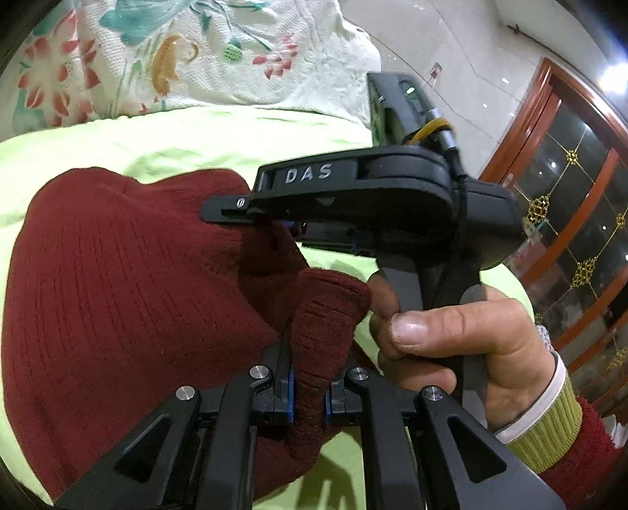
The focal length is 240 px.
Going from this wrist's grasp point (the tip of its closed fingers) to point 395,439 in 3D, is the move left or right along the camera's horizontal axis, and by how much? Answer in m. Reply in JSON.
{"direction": "right", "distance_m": 0.023}

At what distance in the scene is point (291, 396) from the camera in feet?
0.248

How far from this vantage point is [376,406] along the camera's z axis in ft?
0.205

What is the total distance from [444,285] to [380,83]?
0.117 meters

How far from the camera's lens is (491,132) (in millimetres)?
1121

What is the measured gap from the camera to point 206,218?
0.145 metres

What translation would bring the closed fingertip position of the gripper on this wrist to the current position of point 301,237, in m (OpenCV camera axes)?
(-0.005, -0.053, 0.045)

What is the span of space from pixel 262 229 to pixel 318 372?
0.097m

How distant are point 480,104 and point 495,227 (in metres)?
1.718

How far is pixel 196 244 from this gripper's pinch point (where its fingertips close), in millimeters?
83

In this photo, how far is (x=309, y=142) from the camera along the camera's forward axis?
1.452ft

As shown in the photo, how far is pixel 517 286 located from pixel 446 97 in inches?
48.86

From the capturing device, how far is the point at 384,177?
0.074 metres

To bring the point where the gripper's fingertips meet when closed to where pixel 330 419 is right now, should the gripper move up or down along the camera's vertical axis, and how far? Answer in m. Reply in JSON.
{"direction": "down", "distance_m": 0.018}

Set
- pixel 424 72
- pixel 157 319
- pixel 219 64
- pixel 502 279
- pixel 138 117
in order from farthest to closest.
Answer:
pixel 424 72
pixel 502 279
pixel 219 64
pixel 138 117
pixel 157 319

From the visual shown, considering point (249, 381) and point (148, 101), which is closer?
point (249, 381)

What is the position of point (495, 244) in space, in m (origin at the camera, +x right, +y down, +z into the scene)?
(0.077, -0.008, 0.079)

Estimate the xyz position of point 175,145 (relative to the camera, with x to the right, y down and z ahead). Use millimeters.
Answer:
(-184, -164, 273)

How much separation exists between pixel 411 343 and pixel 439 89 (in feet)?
5.053

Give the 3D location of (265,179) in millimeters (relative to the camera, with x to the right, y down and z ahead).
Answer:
(-18, -36, 99)

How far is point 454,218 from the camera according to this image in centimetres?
8.0

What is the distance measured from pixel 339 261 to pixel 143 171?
0.260 meters

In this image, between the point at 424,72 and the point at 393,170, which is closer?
the point at 393,170

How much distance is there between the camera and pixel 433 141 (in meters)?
0.094

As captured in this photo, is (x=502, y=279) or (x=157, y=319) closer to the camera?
(x=157, y=319)

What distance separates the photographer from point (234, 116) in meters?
0.389

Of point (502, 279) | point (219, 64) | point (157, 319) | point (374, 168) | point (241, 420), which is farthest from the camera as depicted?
point (502, 279)
